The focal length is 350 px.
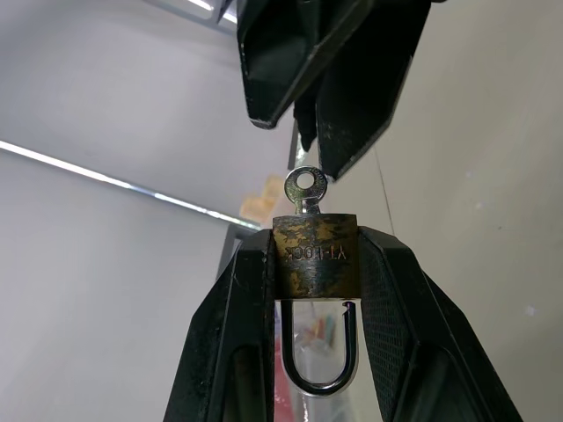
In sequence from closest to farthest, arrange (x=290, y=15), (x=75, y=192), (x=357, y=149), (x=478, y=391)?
(x=478, y=391)
(x=290, y=15)
(x=357, y=149)
(x=75, y=192)

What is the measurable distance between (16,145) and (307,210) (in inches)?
42.21

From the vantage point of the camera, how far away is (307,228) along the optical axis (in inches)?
3.59

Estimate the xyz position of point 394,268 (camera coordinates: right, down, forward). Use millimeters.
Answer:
(23, 12, 72)

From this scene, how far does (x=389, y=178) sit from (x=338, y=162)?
1.003 ft

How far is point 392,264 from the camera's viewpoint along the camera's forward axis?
0.07 metres

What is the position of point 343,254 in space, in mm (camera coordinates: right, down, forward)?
(16, 11, 91)

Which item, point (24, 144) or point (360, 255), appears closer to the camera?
point (360, 255)

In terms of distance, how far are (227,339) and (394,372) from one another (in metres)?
0.03

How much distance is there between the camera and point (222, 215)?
997 millimetres

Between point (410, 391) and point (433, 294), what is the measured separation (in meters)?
0.02

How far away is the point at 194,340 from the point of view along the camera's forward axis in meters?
0.06

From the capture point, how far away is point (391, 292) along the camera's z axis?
2.64 inches

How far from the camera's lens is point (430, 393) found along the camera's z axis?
60mm

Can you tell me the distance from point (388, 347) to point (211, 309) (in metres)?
0.04

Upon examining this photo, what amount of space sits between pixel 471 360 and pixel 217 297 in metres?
0.05

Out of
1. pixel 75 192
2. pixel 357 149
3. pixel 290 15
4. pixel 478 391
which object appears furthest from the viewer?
pixel 75 192

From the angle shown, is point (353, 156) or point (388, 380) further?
point (353, 156)

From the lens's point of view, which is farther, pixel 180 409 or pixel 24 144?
pixel 24 144

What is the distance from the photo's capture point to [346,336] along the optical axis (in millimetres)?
101

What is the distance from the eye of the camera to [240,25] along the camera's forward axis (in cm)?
7.8

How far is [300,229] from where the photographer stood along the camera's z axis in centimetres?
9.2

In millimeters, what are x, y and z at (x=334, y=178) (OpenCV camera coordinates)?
(18, -11, 117)
